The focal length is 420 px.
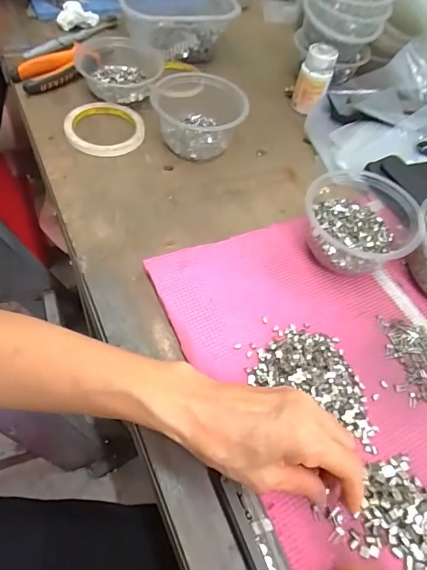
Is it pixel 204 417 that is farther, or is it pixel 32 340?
pixel 32 340

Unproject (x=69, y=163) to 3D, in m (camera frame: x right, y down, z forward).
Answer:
(-0.171, -0.144, 0.494)

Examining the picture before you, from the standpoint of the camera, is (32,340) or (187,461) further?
(187,461)

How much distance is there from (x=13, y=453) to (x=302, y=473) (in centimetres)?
70.3

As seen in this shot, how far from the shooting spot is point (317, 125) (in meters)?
0.59

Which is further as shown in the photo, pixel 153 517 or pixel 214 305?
pixel 153 517

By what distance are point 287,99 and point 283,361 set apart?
45.1 centimetres

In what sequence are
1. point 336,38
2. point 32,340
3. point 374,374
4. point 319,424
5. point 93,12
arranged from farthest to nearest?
point 93,12 > point 336,38 > point 374,374 > point 32,340 > point 319,424

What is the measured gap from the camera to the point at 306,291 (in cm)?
42.2

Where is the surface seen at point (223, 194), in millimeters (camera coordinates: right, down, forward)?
(12, -107, 495)

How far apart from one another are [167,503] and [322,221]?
0.978ft

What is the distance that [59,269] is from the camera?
129.4cm

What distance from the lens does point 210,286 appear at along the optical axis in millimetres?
409

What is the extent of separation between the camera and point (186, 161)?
51.9 centimetres

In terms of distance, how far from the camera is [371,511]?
1.019 feet

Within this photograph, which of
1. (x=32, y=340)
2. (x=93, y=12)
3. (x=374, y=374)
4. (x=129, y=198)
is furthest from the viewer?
(x=93, y=12)

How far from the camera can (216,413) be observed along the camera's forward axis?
0.27m

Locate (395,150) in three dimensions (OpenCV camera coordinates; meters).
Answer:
(0.243, -0.179, 0.556)

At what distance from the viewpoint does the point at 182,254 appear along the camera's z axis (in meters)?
0.42

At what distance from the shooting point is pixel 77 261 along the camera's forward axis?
0.42m

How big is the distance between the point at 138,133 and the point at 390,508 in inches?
18.50

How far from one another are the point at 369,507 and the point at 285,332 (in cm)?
15.3

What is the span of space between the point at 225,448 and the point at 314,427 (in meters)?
0.06
